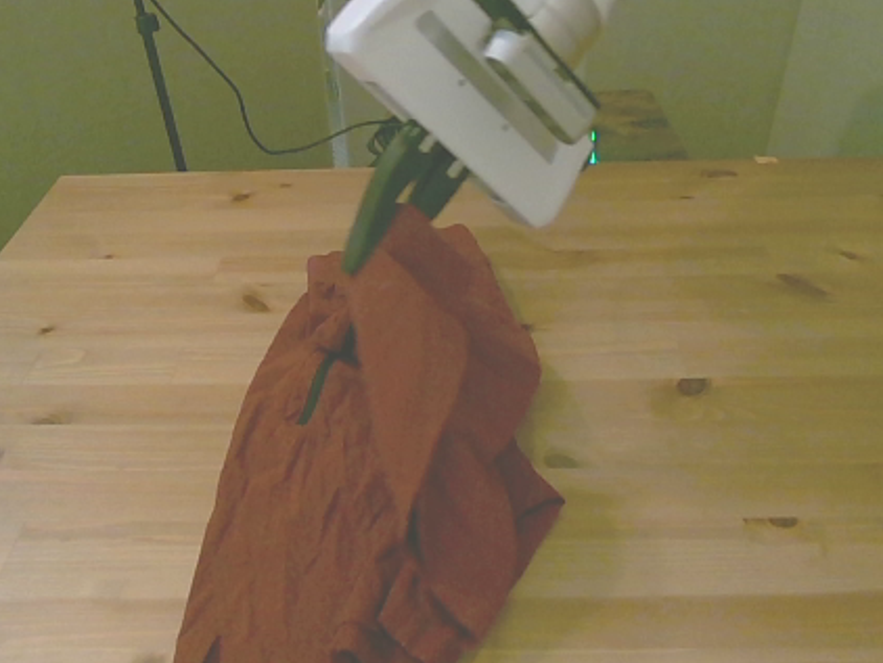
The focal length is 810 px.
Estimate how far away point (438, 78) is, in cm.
49.0
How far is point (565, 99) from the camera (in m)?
0.56
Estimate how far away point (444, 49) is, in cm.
49.0
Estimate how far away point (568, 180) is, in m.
0.56
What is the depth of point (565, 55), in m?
0.51
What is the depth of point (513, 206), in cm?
54.0
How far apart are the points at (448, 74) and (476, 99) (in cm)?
2.6
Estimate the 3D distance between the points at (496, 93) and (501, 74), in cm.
1.2
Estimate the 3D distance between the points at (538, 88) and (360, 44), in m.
0.13
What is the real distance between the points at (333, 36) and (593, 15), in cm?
16.6
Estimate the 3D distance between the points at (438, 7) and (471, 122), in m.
0.07
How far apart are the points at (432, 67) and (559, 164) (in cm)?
12.0
